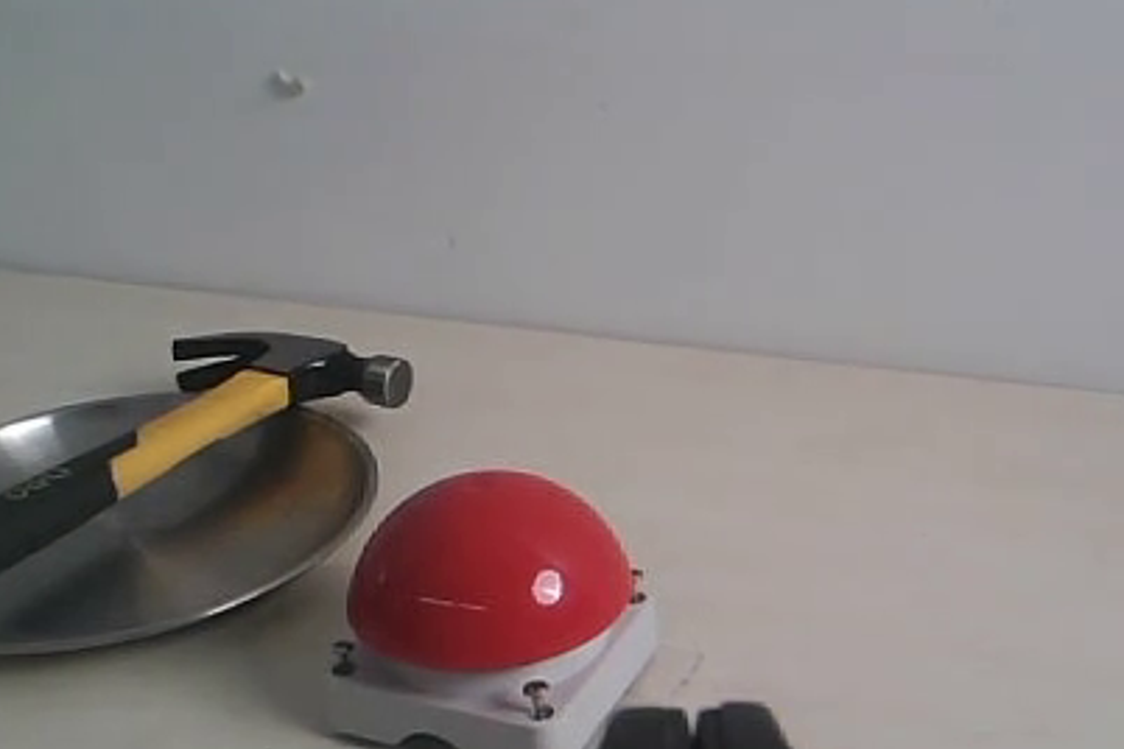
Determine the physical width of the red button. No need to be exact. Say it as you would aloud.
nine centimetres
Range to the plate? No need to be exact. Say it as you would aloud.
fifty-nine centimetres
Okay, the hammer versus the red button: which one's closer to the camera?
the red button
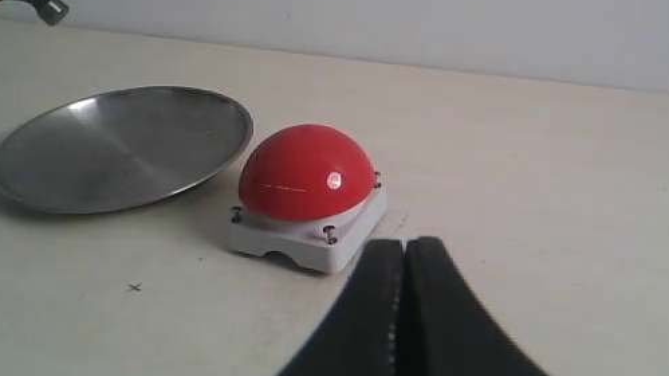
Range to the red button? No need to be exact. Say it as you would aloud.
forty-two centimetres
